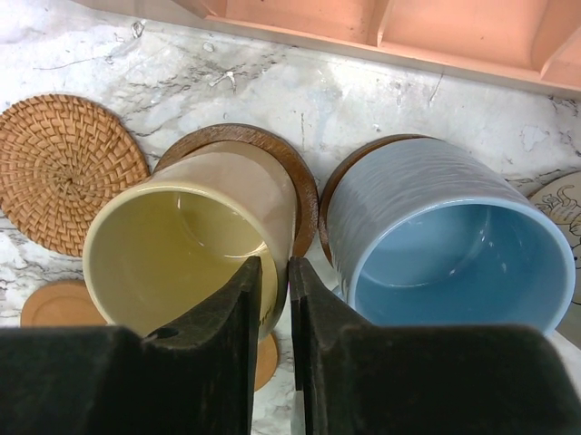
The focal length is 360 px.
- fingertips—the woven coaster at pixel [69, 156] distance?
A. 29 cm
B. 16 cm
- B
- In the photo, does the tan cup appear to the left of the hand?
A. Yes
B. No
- A
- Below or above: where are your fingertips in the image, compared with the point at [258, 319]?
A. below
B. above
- B
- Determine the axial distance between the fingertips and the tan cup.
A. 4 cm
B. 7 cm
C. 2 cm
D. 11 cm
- A
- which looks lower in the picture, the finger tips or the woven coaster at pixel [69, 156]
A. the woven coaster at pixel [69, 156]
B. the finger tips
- B
